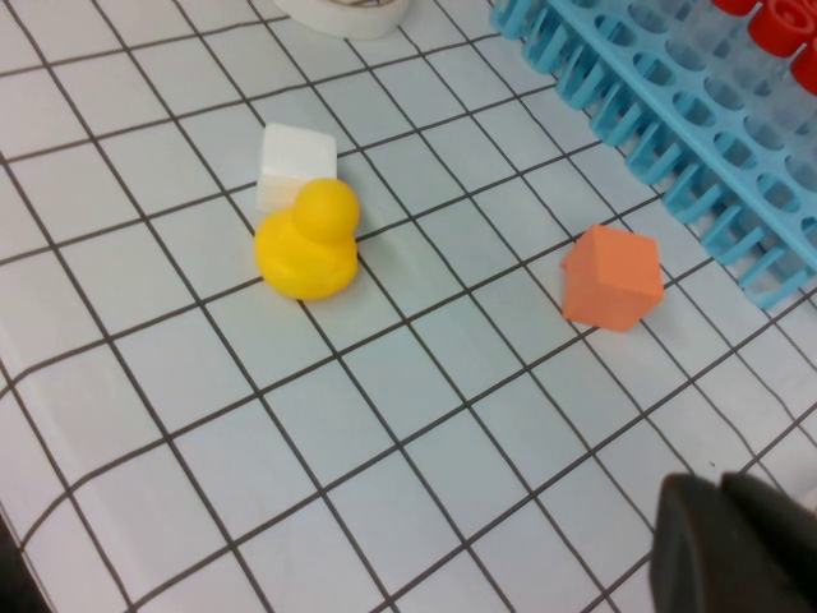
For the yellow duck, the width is 4 centimetres.
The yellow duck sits 33 centimetres from the camera.
